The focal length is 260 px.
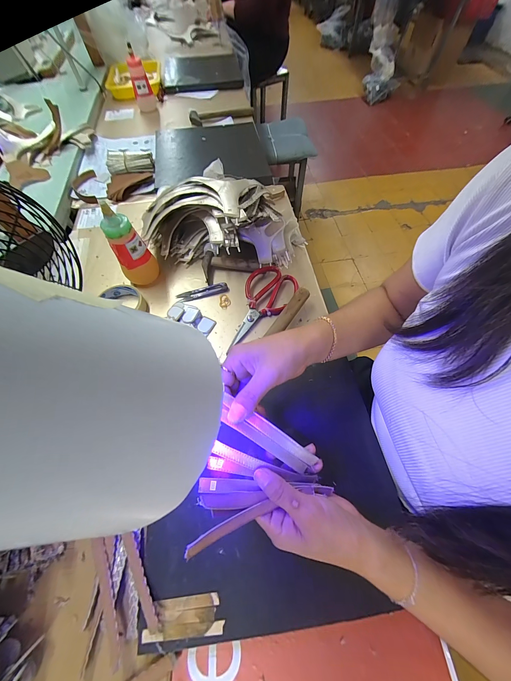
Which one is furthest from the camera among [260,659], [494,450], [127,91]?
[127,91]

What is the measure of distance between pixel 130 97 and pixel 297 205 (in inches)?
31.37

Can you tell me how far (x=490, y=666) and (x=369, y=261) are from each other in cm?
157.6

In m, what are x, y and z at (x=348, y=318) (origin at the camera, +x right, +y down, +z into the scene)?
(0.121, -0.028, 0.332)

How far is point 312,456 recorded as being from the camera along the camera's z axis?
257mm

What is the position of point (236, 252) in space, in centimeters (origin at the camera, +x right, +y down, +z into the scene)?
(-3.7, -17.2, 50.1)

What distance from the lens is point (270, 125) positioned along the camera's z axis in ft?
4.002

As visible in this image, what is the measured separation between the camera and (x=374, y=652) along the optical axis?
0.883 feet

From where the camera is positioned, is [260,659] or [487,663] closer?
[487,663]

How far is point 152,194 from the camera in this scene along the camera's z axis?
659 millimetres

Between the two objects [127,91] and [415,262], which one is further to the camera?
[127,91]

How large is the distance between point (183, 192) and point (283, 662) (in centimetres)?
66.2

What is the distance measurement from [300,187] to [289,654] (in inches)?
57.90

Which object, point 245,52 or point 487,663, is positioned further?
point 245,52

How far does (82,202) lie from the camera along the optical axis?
0.639 meters

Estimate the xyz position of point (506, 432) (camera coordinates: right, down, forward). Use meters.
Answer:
(0.167, 0.062, 0.170)

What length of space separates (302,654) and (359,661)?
0.059 metres

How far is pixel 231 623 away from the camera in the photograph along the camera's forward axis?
0.866 feet

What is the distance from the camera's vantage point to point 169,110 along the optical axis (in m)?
0.857

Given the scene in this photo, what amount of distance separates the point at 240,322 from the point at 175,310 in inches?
4.72

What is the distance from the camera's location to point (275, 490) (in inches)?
9.22

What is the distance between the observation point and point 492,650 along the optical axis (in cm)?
20.4

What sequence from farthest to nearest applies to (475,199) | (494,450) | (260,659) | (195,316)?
(195,316) → (260,659) → (475,199) → (494,450)
